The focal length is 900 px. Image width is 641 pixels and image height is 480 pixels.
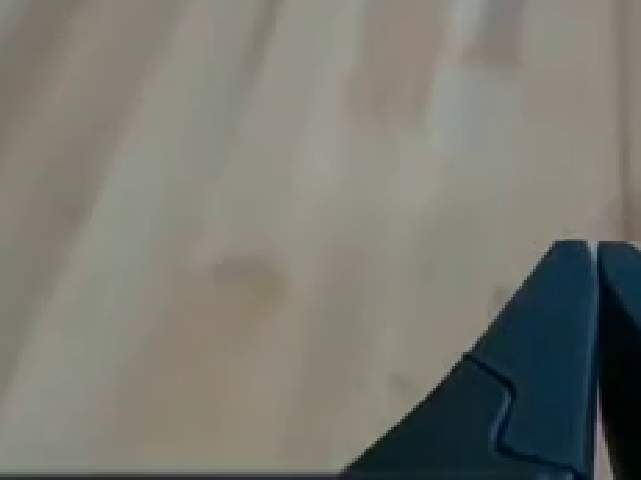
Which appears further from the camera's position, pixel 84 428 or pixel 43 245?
pixel 43 245

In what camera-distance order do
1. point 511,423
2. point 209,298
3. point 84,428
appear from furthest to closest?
point 209,298 > point 84,428 > point 511,423

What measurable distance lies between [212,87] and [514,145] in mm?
150

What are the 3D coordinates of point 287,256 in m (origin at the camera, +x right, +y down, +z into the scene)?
(-0.012, 0.006, 0.404)

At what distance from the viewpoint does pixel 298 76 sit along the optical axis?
460mm

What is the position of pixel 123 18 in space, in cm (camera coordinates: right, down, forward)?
(-9.8, -11.4, 48.5)

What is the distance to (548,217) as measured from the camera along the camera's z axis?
0.412 metres

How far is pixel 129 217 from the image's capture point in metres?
0.416

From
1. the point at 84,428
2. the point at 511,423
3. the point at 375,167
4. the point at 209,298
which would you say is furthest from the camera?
the point at 375,167

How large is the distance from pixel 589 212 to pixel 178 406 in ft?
0.640

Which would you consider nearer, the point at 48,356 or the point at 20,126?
the point at 48,356

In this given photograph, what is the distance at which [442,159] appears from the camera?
1.415ft

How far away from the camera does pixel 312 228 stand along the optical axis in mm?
411

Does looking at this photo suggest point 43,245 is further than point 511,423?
Yes

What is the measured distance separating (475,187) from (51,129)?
0.639 feet

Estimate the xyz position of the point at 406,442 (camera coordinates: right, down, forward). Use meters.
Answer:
(0.006, 0.014, 0.064)

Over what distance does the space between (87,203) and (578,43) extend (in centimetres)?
25.9

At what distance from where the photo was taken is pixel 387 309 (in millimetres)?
388

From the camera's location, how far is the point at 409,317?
386 millimetres

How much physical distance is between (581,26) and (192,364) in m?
0.272

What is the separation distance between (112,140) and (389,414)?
183 millimetres

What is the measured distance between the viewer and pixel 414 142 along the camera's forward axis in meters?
0.437

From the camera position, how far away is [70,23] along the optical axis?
48.2 cm
